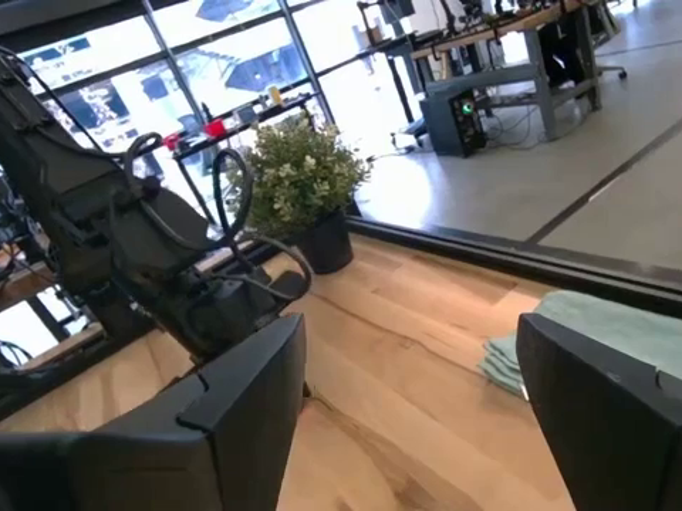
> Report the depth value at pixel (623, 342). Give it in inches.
I'd say 13.5 inches.
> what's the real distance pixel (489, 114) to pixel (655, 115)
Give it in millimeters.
Best guess: 1063 millimeters.
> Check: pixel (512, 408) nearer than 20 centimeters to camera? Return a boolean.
False
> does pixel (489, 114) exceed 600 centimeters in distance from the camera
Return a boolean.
False
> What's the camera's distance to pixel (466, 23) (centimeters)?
I'd say 279.1 centimeters.
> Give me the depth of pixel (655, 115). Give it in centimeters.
Roughly 252.8 centimeters from the viewpoint.
